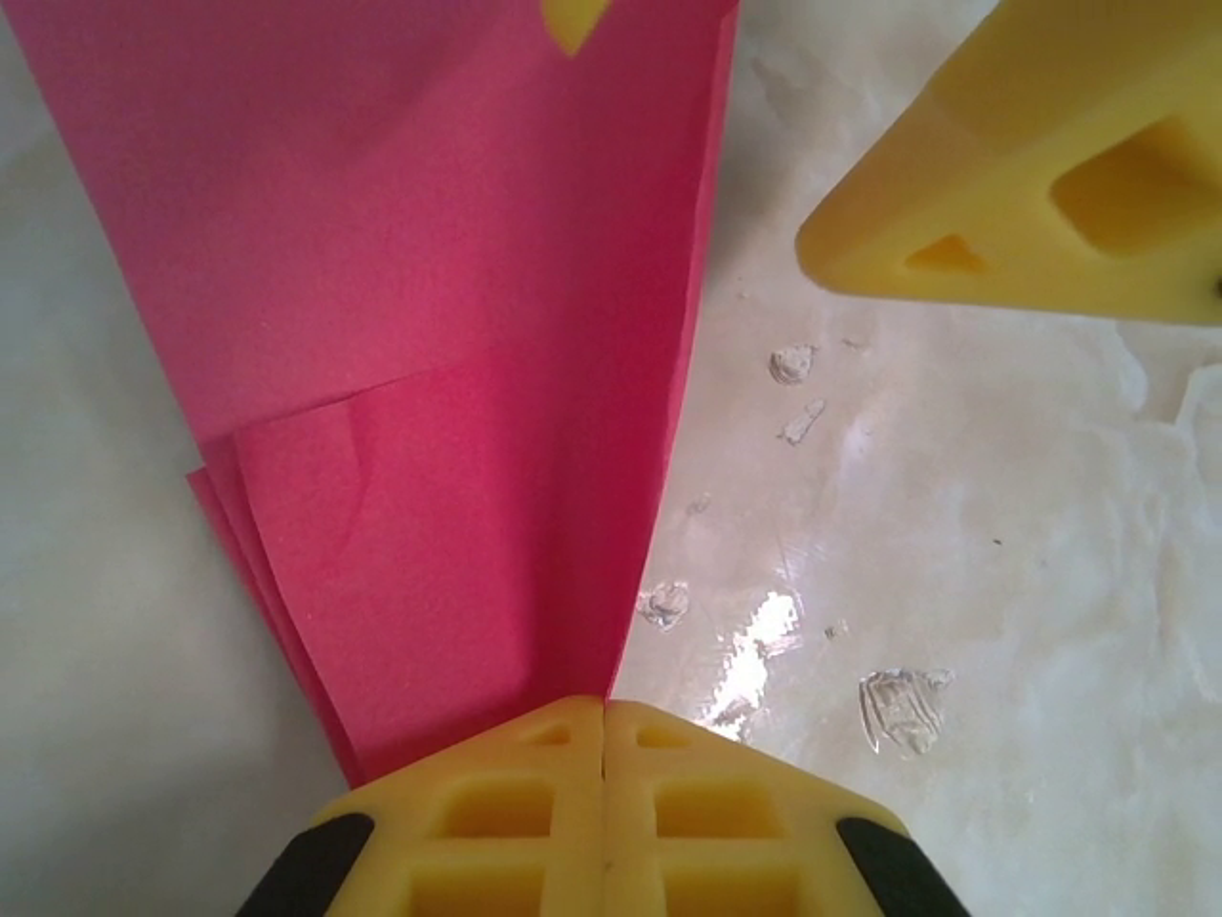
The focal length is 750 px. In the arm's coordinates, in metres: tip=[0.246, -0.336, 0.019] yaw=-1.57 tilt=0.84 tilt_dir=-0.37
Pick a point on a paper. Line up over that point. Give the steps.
Paper: pixel (388, 211)
Spot straight below the gripper: (589, 737)
Error right in the image ≈ -0.032 m
Error up in the image ≈ 0.071 m
Image right, in the arm's axes = (cos(yaw), sin(yaw)) = (cos(-1.57), sin(-1.57)) = (0.001, -1.000)
Image up, in the arm's axes = (-sin(yaw), cos(yaw)) = (1.000, 0.001)
Move = error right × image right + error up × image up = -0.032 × (0.001, -1.000) + 0.071 × (1.000, 0.001) = (0.071, 0.032) m
Target = tip + move = (0.246, -0.336) + (0.071, 0.032) = (0.317, -0.304) m
Distance to move = √(0.071² + 0.032²) = 0.078 m
Lined up to begin with (within 0.02 m)? 0.078 ≥ 0.02, so no
